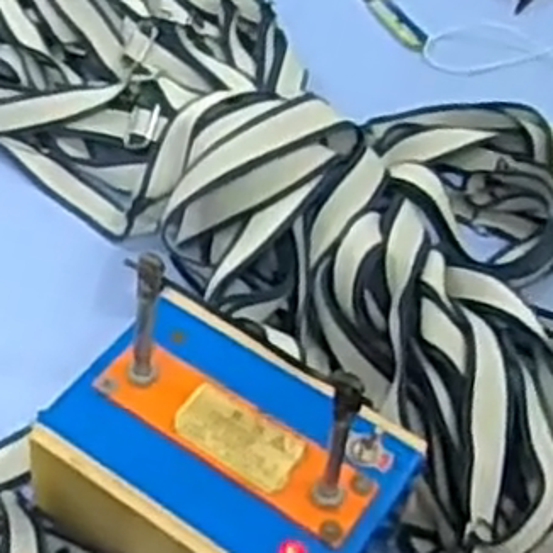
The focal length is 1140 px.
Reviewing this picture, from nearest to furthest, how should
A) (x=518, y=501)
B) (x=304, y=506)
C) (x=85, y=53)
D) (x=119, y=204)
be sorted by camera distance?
(x=304, y=506) → (x=518, y=501) → (x=119, y=204) → (x=85, y=53)

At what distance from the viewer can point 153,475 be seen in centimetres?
60.7

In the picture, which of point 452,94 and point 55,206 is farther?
point 452,94

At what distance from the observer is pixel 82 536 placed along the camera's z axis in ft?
2.164

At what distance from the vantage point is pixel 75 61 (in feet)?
3.158

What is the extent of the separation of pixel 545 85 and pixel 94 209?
0.426 m

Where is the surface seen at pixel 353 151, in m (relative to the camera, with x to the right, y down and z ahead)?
(0.053, -0.085, 0.777)

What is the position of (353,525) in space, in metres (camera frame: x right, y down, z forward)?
(0.039, 0.125, 0.593)

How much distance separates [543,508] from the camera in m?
0.665

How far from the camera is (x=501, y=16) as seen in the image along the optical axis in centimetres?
109.8

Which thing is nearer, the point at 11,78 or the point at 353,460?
the point at 353,460

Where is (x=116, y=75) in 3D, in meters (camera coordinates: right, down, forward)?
(-0.128, -0.161, 0.895)

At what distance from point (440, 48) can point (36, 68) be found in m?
0.375

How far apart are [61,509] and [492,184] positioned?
44.3cm

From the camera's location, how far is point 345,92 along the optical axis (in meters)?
0.994

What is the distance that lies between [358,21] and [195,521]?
61.2 cm

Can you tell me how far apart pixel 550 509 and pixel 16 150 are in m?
0.484

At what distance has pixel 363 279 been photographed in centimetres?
72.8

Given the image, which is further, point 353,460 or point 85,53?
point 85,53

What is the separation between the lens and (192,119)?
817 millimetres

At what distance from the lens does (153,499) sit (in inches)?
23.70

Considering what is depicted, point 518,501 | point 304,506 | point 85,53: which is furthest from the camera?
point 85,53

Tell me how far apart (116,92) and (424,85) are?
28.6cm
